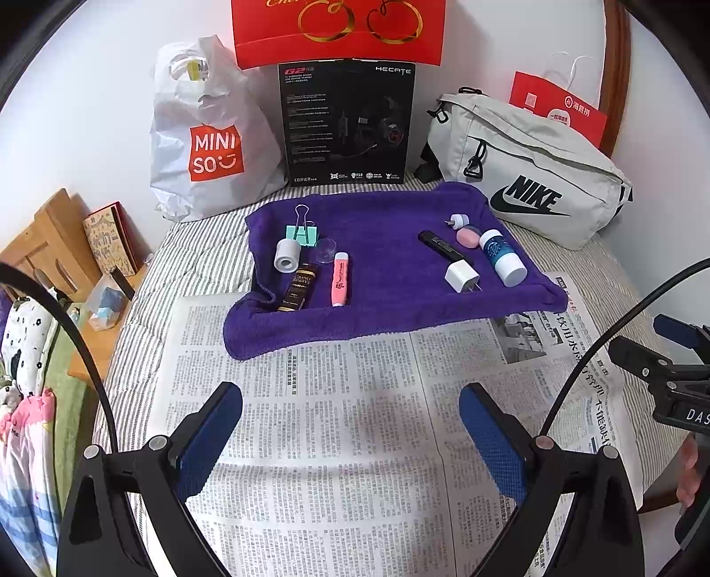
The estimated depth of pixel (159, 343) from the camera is 0.264m.
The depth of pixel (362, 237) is 0.358m.
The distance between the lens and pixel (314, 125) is 0.366m.
